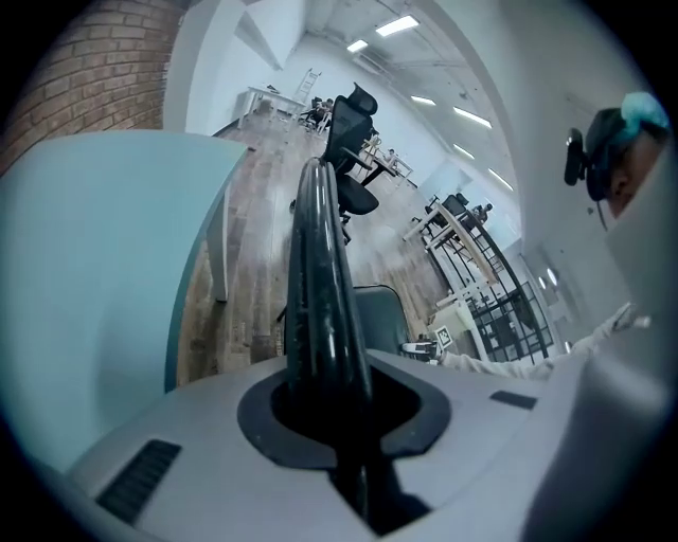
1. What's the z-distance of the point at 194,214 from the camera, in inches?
5.8 in.
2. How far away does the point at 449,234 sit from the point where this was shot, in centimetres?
263.5 cm.
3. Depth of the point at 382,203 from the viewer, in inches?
116.6 in.
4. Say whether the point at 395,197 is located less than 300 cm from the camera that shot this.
No.
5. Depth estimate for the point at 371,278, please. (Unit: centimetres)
147.0 cm.
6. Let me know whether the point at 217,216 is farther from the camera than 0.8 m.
No.
